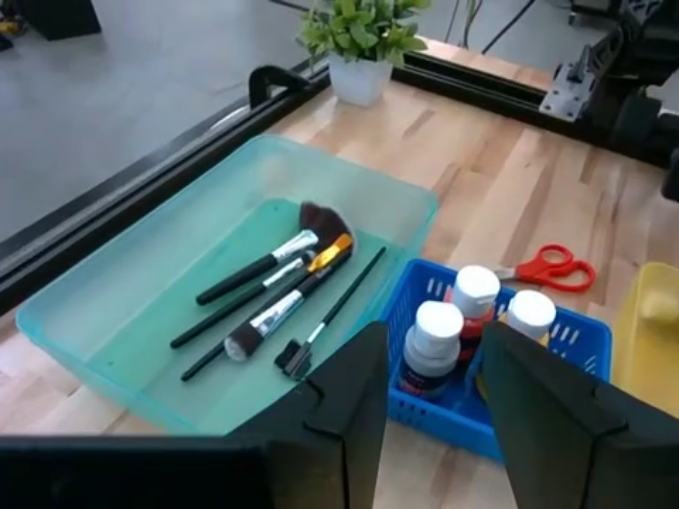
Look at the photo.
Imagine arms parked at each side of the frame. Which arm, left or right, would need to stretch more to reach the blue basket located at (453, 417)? left
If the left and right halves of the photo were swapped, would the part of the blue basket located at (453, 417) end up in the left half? yes
